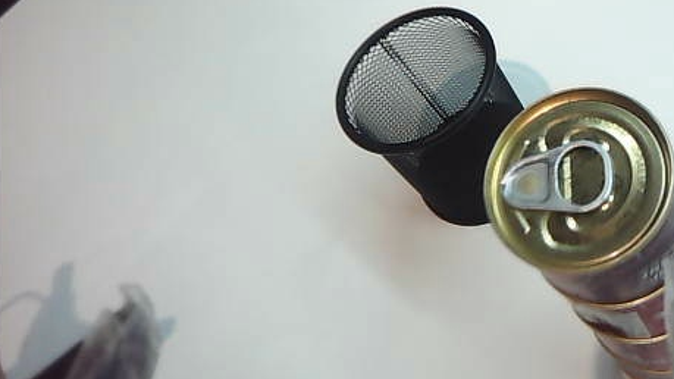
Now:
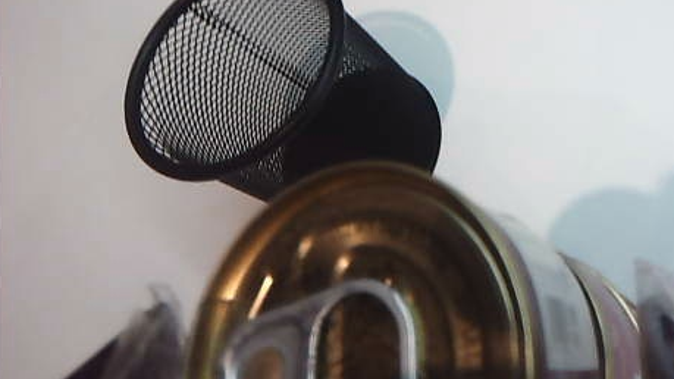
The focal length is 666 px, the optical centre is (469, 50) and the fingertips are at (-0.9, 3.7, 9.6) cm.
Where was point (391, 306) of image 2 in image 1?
[599, 151]
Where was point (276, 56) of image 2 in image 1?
[425, 85]
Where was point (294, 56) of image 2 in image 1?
[437, 87]
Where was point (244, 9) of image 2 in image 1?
[412, 46]
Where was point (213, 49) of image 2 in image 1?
[388, 72]
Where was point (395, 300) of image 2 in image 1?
[602, 149]
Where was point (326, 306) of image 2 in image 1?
[563, 152]
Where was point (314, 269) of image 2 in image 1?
[552, 140]
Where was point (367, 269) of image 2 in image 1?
[584, 138]
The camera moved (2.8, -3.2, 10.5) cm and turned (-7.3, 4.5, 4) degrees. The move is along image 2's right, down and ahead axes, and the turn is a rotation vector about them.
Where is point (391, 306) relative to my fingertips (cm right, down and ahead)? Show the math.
Same point in image 1: (599, 151)
Lens distortion: small
Corrected for the turn = (599, 151) rotated by (7.3, -4.5, -4) degrees = (548, 57)
Disparity in y = 57 - 306 = -249 px
Pixels from centre = 57 - 50 = 7 px
Depth = (focal length * move down - pixels from centre * move ahead) / disparity = (666 * (-3.2) - 7 * 10.5) / (-249) = (-2131.2 - 73.5) / (-249) = -2204.7 / (-249) = 8.9 cm
Right of the camera = (x - centre x) * depth / focal length = (391 - 469) * 8.9 / 666 = -1.0 cm
Down from the camera = (y - centre y) * depth / focal length = (306 - 50) * 8.9 / 666 = 3.4 cm
Offset = (right, down, depth) - fingertips = (-1.0, 3.4, 8.9) - (-0.9, 3.7, 9.6) = (-0.1, -0.3, -0.7) cm
If I closed now, would that point be between the fingertips? yes
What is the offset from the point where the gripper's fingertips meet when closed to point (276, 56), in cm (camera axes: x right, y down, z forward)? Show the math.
Same point in image 1: (425, 85)
Lens distortion: small
Corrected for the turn = (425, 85) rotated by (7.3, -4.5, -4) degrees = (372, 5)
Disparity in x = 372 - 276 = 96 px
Pixels from centre = 372 - 469 = -97 px
Depth = (focal length * move right - pixels from centre * move ahead) / disparity = (666 * 2.8 - (-97) * 10.5) / 96 = (1864.8 - (-1018.5)) / 96 = 2883.3 / 96 = 30.0 cm
Right of the camera = (x - centre x) * depth / focal length = (276 - 469) * 30.0 / 666 = -8.7 cm
Down from the camera = (y - centre y) * depth / focal length = (56 - 50) * 30.0 / 666 = 0.3 cm
Offset = (right, down, depth) - fingertips = (-8.7, 0.3, 30.0) - (-0.9, 3.7, 9.6) = (-7.8, -3.4, 20.4) cm
If I closed now, would that point be between the fingertips? no
